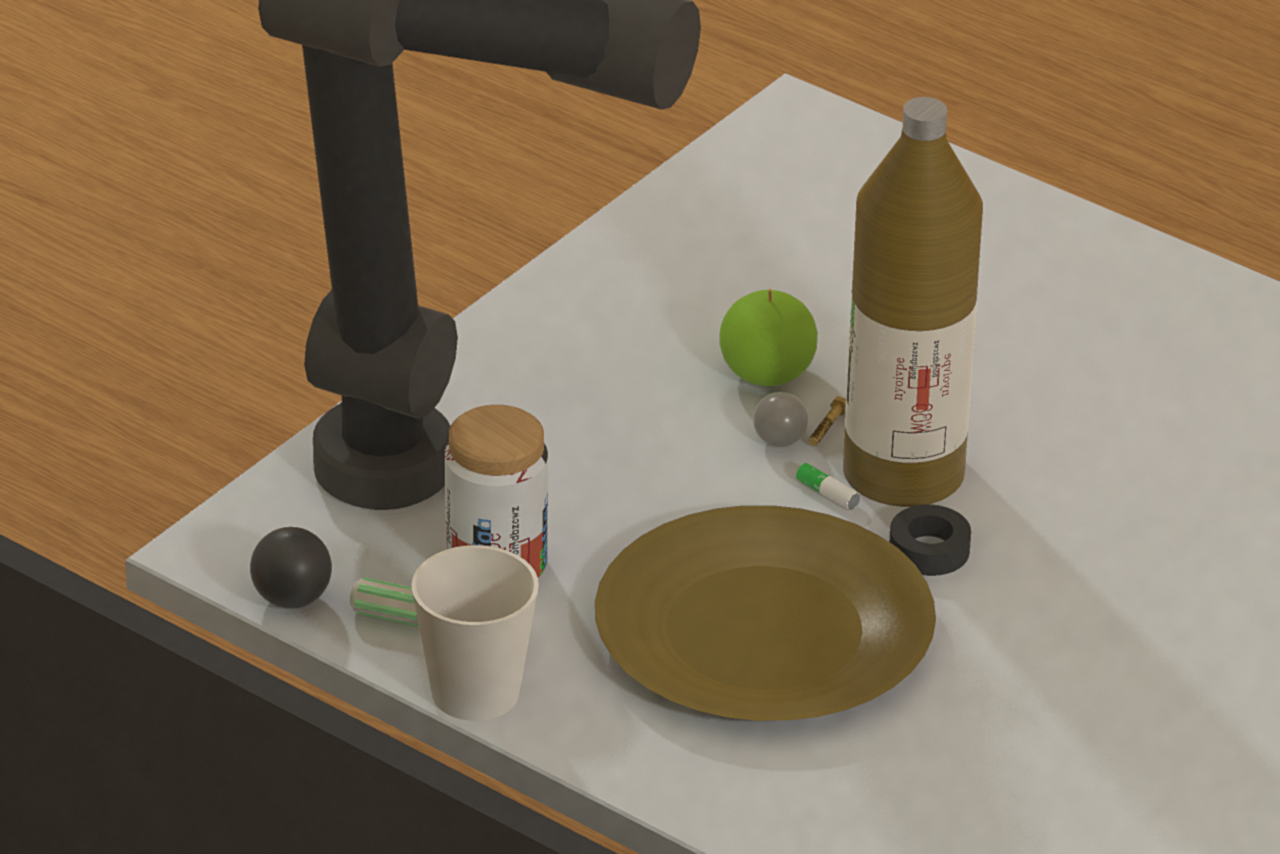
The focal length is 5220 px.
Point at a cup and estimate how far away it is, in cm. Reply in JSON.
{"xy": [475, 628], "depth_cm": 346.2}
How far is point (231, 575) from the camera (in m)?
3.65
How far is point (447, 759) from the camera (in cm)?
453.8
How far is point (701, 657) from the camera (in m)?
3.58
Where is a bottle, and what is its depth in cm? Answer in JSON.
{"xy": [912, 318], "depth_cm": 362.2}
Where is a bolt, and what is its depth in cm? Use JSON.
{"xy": [828, 420], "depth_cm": 378.6}
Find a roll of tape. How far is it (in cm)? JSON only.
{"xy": [936, 527], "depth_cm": 368.9}
